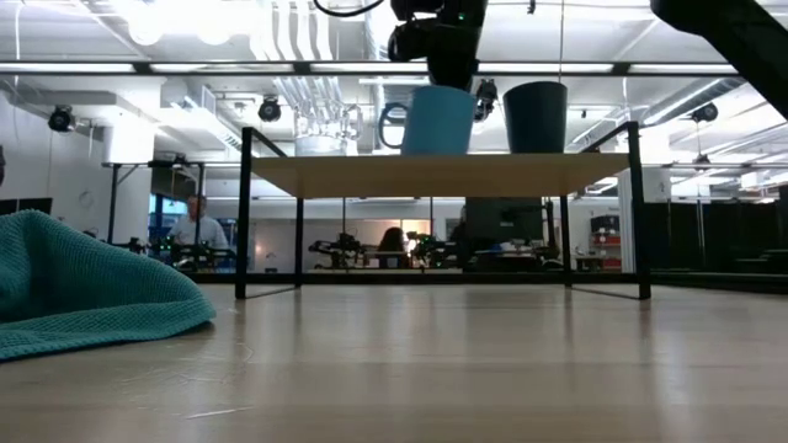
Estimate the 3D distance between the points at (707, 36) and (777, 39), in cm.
6.3
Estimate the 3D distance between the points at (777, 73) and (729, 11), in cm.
7.9
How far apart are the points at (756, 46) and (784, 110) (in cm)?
7.3
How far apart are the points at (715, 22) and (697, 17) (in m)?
0.02
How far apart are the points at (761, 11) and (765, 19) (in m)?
0.009
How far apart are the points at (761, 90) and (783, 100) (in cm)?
2.5
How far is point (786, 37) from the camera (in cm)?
39.4
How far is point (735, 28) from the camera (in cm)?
40.9
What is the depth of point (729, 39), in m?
0.42
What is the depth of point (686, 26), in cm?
45.6
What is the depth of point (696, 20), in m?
0.44
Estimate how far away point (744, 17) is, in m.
0.41
